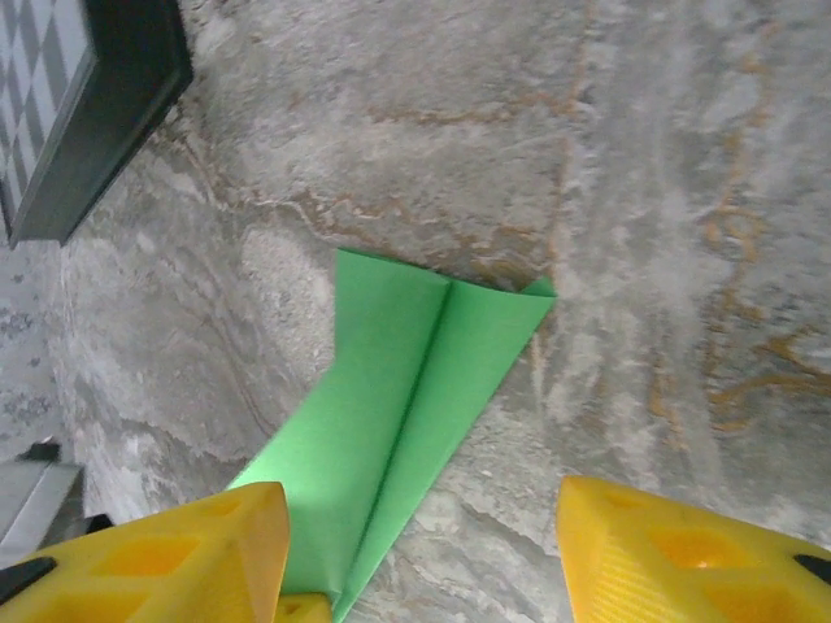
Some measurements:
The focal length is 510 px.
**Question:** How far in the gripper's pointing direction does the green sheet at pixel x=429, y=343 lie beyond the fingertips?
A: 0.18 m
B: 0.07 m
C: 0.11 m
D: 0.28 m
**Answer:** B: 0.07 m

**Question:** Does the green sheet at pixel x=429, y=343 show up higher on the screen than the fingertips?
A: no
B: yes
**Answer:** B: yes

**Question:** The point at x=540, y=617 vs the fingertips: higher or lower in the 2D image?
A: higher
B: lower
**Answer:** B: lower

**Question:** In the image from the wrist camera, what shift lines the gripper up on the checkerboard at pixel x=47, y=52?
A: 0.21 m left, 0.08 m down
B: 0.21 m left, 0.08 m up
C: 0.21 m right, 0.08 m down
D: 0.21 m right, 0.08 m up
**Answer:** B: 0.21 m left, 0.08 m up

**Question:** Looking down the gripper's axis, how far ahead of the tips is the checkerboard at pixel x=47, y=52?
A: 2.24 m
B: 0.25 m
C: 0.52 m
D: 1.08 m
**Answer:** B: 0.25 m

